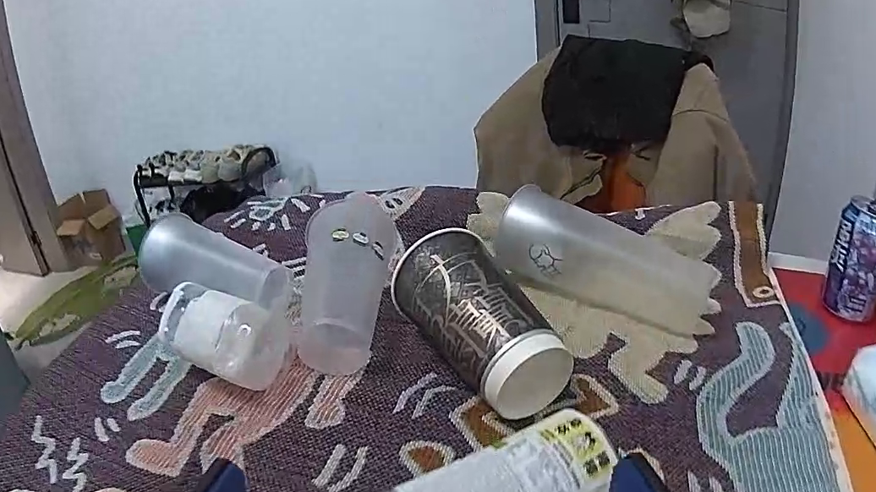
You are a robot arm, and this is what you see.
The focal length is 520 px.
To slide the frosted cup at x=342, y=287 horizontally in the image until it touches the dark patterned cup at x=482, y=317, which way does the frosted cup at x=342, y=287 move, right or left?
(A) right
(B) left
A
If a reach ended at the dark patterned cup at x=482, y=317 instead of the frosted cup at x=342, y=287, which way must the arm go to fix it, left or right?
(A) left
(B) right
A
With x increasing rightward, is the step dx from the image centre to the grey tumbler positive?
(A) no
(B) yes
A
Would cropping away the left half of this picture keep the grey tumbler in view?
(A) yes
(B) no
B
